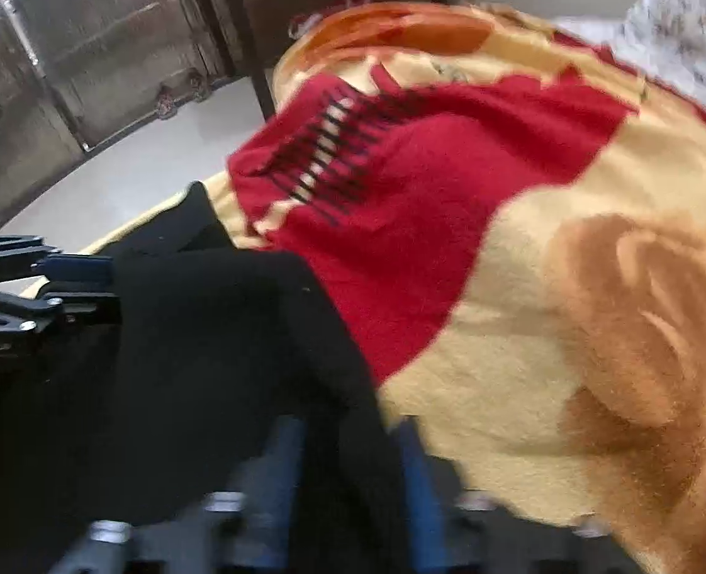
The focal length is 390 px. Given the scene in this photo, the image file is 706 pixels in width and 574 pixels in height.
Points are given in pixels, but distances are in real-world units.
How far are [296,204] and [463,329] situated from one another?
0.13 metres

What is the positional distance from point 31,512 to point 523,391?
0.798 ft

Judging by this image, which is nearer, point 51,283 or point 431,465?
point 431,465

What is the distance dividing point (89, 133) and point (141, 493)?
2248mm

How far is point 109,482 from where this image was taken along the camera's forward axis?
134 millimetres

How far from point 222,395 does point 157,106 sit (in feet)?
7.04

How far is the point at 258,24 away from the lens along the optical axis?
4.395 ft

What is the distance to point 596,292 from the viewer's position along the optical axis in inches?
4.11

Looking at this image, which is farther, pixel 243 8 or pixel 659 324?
pixel 243 8

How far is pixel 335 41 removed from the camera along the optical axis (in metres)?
0.38

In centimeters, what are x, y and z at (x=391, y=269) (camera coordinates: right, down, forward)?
(1.7, -0.8, 17.6)

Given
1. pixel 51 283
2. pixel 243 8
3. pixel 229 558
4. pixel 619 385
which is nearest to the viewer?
pixel 229 558

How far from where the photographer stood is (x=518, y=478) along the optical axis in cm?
11.1

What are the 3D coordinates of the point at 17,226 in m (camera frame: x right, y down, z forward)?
(-1.779, -0.390, 1.485)

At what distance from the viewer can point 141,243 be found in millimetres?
236

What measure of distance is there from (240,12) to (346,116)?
117.1 cm

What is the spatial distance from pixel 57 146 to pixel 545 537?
2.38 m

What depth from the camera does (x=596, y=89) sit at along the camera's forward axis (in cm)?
18.6

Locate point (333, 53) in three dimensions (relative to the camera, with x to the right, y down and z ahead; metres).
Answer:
(-0.019, -0.257, 0.370)

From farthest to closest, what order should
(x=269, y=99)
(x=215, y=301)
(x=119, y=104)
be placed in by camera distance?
(x=119, y=104)
(x=269, y=99)
(x=215, y=301)

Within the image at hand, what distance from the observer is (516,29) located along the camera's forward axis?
34.9 centimetres

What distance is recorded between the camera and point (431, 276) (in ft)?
0.52

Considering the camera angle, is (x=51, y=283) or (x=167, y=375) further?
(x=51, y=283)
